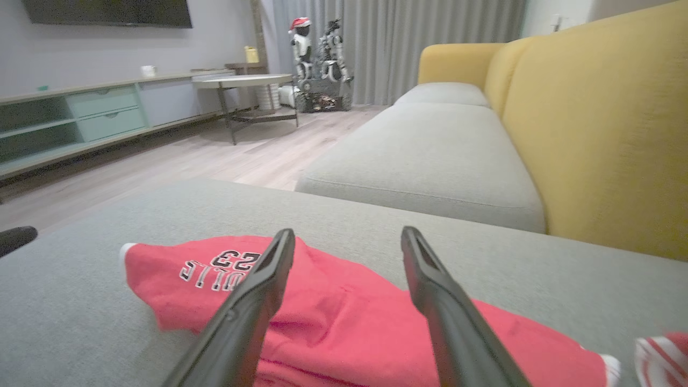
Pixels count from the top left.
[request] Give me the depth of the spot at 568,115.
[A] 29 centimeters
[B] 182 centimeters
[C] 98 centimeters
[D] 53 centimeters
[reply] [D]
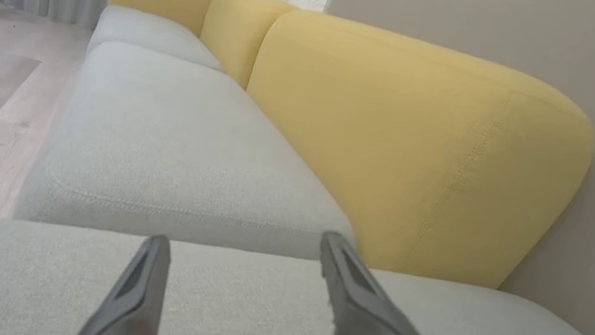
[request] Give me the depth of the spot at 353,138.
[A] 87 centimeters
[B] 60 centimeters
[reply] [A]
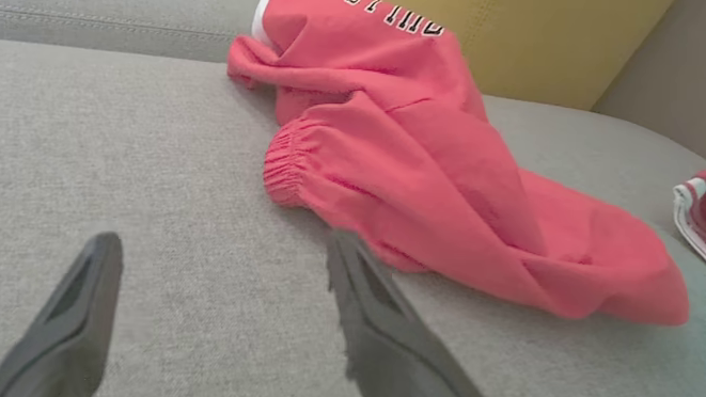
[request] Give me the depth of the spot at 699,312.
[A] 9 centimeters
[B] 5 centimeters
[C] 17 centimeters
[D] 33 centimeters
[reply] [D]
